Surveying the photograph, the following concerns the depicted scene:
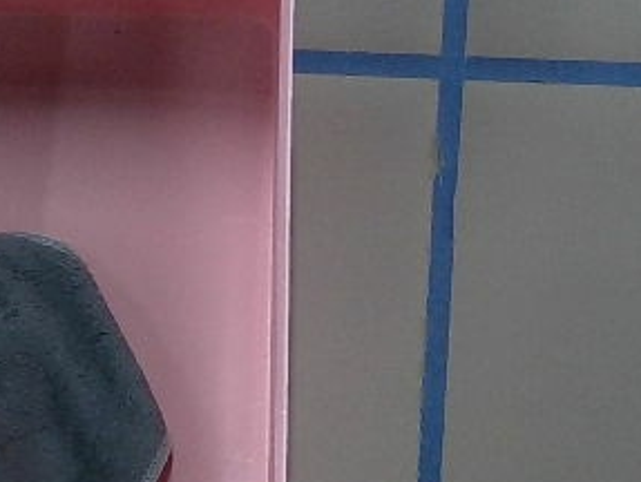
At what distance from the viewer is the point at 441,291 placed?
444mm

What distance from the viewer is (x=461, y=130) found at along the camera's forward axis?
1.455 ft

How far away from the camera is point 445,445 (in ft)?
1.46

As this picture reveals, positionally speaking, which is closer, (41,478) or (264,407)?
(41,478)

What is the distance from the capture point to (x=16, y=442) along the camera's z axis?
413 millimetres

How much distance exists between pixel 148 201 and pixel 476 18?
0.525 ft

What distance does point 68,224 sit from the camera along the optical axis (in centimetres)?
44.3

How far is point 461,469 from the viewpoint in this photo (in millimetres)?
445

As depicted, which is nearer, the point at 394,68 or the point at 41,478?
the point at 41,478

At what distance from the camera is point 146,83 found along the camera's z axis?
44.1 centimetres

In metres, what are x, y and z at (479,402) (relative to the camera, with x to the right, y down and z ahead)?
(0.068, 0.069, 0.444)

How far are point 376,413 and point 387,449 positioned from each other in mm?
16

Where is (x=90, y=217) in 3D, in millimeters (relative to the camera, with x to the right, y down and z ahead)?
(-99, -10, 442)

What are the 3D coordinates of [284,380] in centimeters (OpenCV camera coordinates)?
(-1.2, 4.7, 34.8)

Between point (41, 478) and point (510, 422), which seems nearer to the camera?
point (41, 478)

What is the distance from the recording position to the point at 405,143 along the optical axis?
44.3cm

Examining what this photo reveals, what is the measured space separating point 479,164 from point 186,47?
0.13 m

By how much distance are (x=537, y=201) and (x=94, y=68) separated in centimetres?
19.7

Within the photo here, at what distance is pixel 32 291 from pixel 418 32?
0.642 ft

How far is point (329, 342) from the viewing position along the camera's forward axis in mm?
445

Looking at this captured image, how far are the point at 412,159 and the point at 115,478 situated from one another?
0.18 meters
